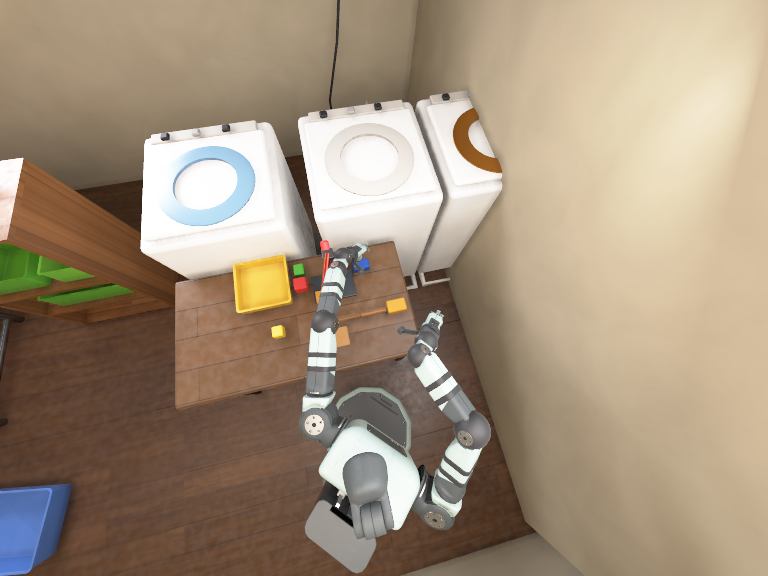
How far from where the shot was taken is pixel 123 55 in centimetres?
166.1

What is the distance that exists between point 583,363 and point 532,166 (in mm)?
746

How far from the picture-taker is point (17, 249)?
1.637 metres

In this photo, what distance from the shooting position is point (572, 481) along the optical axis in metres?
1.221

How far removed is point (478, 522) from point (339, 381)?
4.042ft

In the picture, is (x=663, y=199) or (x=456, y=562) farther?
(x=456, y=562)

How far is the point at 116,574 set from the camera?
1.630 m

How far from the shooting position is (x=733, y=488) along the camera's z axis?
2.111 feet

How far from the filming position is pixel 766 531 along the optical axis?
0.601 metres

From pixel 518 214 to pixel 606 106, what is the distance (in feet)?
1.604

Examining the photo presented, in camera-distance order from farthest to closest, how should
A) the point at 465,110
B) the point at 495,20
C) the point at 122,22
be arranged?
1. the point at 122,22
2. the point at 465,110
3. the point at 495,20

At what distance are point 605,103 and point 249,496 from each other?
2.508 metres

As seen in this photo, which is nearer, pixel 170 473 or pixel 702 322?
pixel 702 322

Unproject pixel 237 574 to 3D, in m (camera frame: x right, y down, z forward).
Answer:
(-0.853, 1.668, 1.648)

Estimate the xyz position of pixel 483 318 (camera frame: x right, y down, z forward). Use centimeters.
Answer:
(62.0, 19.0, 176.5)

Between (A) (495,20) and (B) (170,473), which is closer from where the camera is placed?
(A) (495,20)

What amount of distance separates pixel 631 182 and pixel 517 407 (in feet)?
4.144

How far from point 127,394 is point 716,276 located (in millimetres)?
2891

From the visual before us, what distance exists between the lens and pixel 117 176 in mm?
2398

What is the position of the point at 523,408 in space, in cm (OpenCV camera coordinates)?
(74.2, 64.1, 150.7)

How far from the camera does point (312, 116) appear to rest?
132.4 centimetres

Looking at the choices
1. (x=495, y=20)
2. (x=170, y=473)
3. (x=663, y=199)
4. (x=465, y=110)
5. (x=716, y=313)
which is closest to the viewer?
(x=716, y=313)

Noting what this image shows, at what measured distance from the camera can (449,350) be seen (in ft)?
6.888
